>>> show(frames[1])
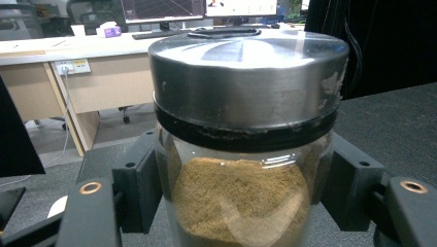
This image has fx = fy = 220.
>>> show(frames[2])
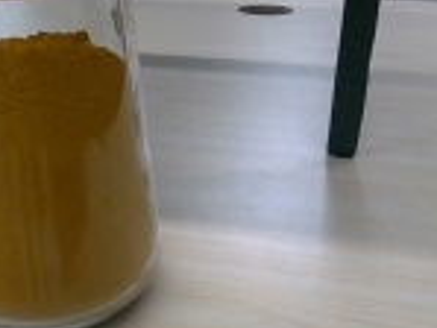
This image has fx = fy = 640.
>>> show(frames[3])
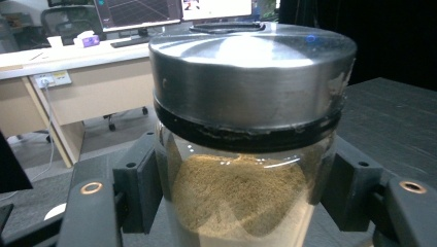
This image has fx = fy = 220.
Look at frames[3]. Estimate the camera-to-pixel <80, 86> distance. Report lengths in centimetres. 143.1 centimetres.
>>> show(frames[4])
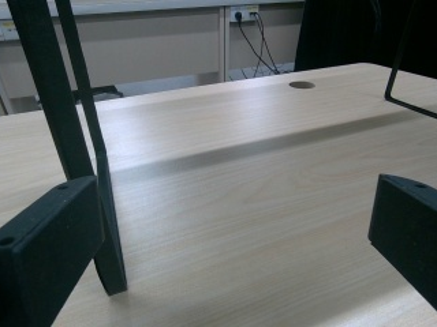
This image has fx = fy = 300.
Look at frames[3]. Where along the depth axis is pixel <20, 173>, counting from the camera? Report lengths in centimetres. 103.6 centimetres.
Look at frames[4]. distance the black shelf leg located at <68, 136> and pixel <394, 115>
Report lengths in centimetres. 46.2 centimetres.
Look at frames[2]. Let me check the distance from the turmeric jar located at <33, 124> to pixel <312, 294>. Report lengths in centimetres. 9.0 centimetres.
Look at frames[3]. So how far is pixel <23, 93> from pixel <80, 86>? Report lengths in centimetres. 30.6 centimetres.
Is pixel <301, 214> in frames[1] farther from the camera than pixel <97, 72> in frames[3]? No.
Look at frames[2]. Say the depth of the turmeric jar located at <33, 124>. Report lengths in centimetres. 12.5 centimetres.
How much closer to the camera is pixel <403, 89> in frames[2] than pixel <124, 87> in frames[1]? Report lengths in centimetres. 114.9 centimetres.
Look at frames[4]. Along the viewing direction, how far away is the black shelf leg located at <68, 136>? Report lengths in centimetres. 11.9 centimetres.
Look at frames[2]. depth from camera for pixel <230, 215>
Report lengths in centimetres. 21.4 centimetres.
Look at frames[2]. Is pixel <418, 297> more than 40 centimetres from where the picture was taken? No.
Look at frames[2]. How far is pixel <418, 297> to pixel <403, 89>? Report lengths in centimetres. 20.1 centimetres.
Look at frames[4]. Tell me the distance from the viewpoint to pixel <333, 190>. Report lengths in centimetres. 28.4 centimetres.
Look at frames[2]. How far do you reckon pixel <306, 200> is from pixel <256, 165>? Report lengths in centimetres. 3.5 centimetres.
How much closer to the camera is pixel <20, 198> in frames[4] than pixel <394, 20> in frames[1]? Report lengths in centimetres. 76.9 centimetres.
